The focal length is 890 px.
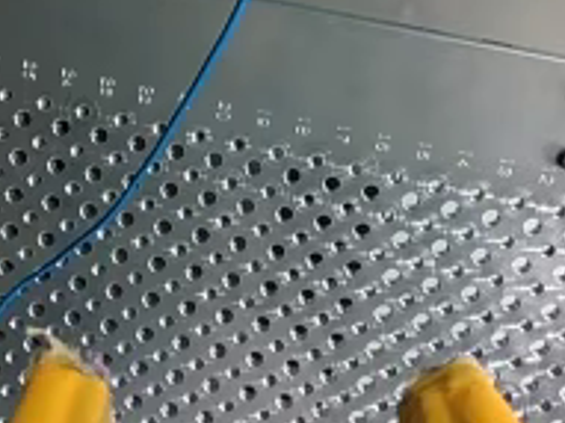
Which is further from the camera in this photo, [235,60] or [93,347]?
[93,347]

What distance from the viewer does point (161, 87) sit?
1.445 ft

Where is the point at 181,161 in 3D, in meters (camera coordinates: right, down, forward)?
(-0.051, -0.025, 0.447)

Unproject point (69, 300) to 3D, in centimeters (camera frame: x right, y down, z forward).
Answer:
(-11.3, 4.7, 46.8)

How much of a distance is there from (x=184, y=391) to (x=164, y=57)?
0.18 m

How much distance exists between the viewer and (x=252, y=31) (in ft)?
1.41

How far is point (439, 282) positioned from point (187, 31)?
0.578 feet

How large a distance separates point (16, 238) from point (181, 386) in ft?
0.39

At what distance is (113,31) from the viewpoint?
17.19 inches

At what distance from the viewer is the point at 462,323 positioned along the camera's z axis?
454mm

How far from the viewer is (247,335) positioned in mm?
468

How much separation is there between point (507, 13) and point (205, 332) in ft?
0.71

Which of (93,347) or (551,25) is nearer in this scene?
(551,25)

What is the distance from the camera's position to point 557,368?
457 millimetres

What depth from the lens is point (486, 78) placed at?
16.79 inches

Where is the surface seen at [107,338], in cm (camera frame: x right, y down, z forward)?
(-9.3, 6.8, 47.1)

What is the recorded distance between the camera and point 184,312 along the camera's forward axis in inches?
18.37

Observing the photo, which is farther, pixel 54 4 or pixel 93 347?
pixel 93 347

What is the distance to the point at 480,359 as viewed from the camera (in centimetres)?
45.6

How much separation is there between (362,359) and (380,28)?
167 mm

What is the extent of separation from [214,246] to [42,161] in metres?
0.10
